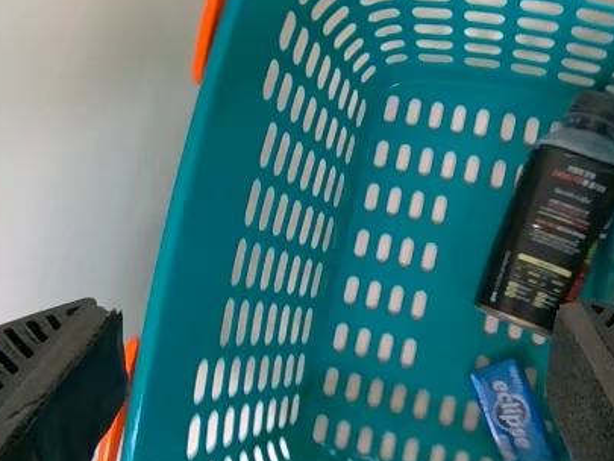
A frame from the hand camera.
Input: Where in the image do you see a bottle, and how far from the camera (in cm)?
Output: (x=557, y=219), 36.1 cm
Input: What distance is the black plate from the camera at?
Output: no black plate in view
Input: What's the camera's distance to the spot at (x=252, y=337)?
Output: 36.5 cm
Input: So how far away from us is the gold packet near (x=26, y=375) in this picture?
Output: no gold packet in view
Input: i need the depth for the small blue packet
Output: 39.2 cm
